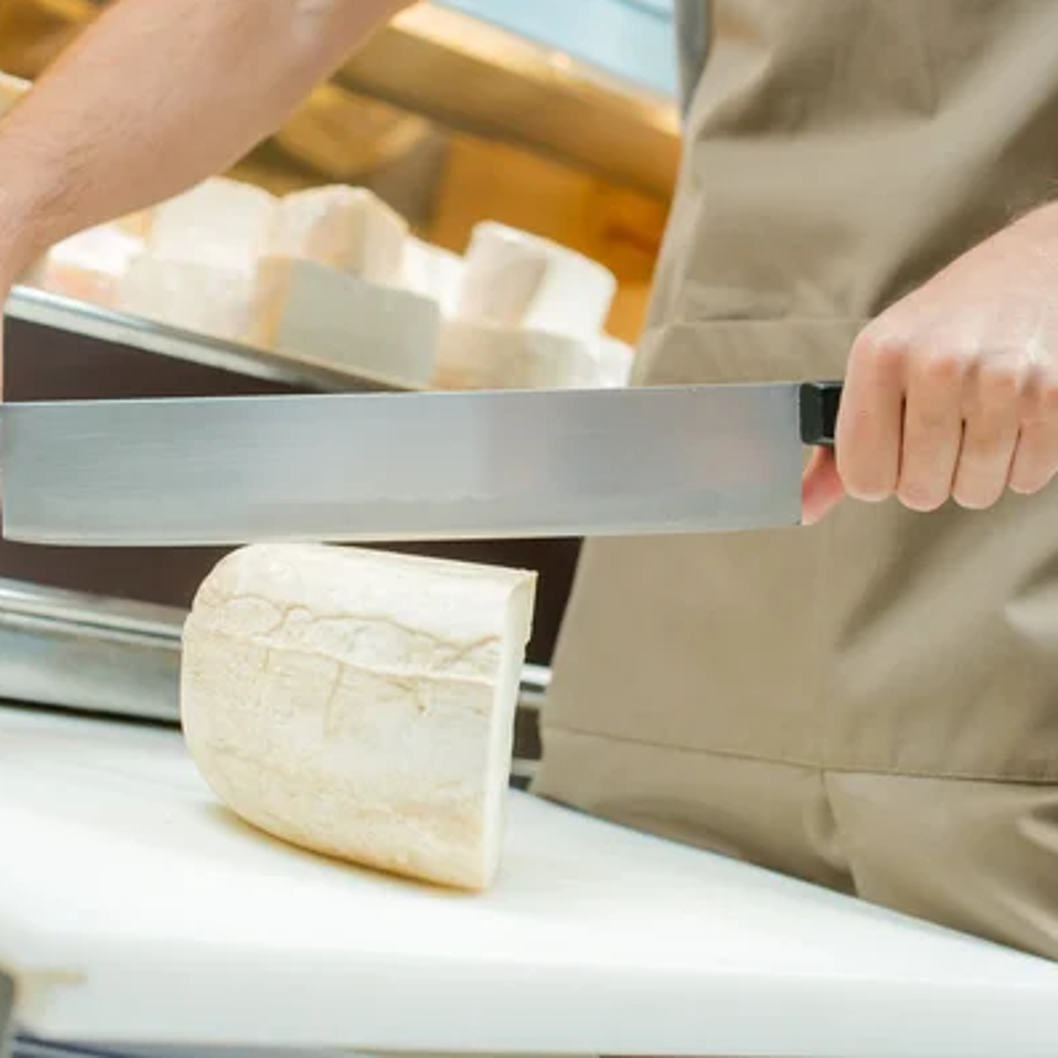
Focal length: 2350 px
Q: distance the knife handle grip near (832, 401) and the block of cheese near (361, 702)
[centimeters] Say it as you would aloud.
A: Twenty centimetres
Q: What distance separates the spot at pixel (305, 814) from the spot at pixel (800, 814), in centimeters? Say it as you would aloud.
A: Twenty-five centimetres
Q: what is distance of the block of cheese near (361, 702) to the camera
[centimeters] Say it as you would aloud.
A: Eighty-two centimetres
